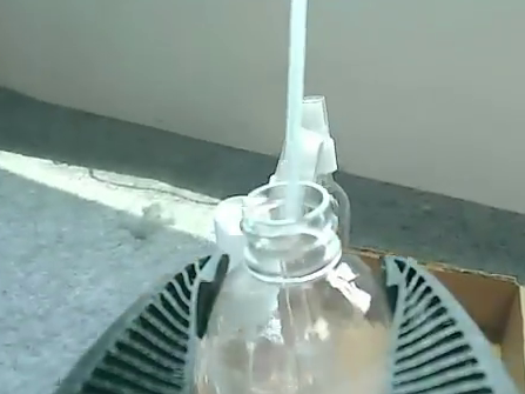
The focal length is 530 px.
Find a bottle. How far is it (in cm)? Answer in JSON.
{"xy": [297, 333], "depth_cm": 10.8}
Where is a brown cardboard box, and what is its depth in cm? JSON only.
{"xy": [498, 304], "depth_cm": 31.7}
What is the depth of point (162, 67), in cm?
57.2
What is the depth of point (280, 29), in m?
0.50
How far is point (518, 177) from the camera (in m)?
0.46
